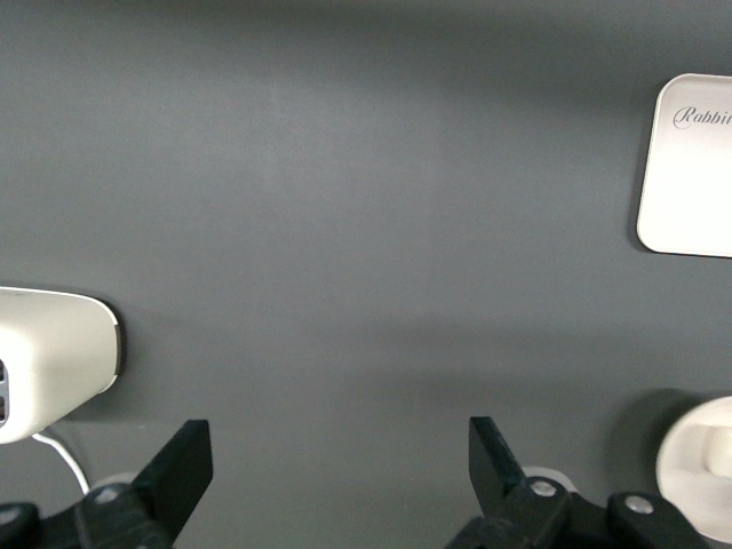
[request] How far does the camera sit from the spot at pixel (329, 254)? Report lengths in m.
[reply] around 0.580 m
[request] From where this photo was taken, how far away is the spot at pixel (336, 404)? Report lengths in m.
[reply] around 0.613 m
[request] The spot at pixel (471, 181) is how far from the spot at pixel (684, 404)? Report lengths in m.
[reply] around 0.436 m
[request] Depth to the spot at pixel (407, 416), please. Report lengths in m.
[reply] around 0.616 m
[request] How far does the camera sit from the spot at pixel (355, 94)? Report lengths in m.
[reply] around 0.548 m
[request] Let me know the depth of the spot at pixel (471, 181). Report lengths in m.
[reply] around 0.566 m
[request] Estimate the true distance between the spot at pixel (336, 404) and the spot at pixel (355, 94). Report lengths in m.
[reply] around 0.408 m
